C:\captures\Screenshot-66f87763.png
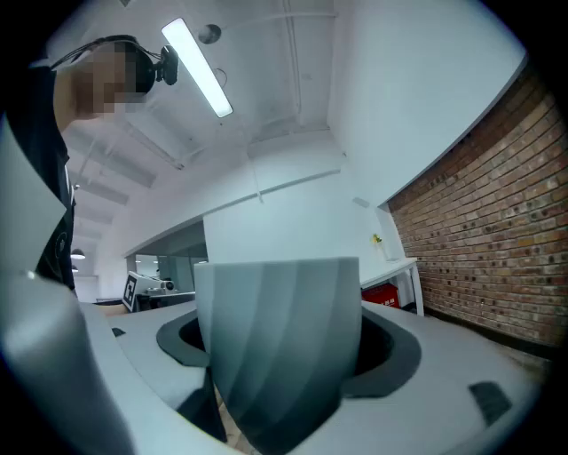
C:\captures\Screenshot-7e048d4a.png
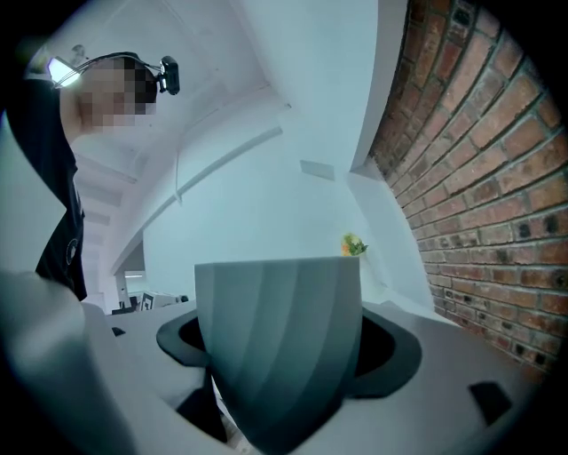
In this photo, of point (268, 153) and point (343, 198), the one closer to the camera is point (343, 198).
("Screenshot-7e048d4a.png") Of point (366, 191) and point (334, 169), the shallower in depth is point (366, 191).
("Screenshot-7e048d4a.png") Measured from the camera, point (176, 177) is 1.22 meters away.
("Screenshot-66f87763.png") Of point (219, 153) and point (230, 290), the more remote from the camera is point (219, 153).
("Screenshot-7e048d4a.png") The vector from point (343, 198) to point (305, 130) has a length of 0.53 meters.
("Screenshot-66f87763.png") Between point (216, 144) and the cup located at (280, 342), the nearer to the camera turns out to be the cup located at (280, 342).
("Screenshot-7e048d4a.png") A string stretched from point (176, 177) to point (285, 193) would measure 1.32 meters.
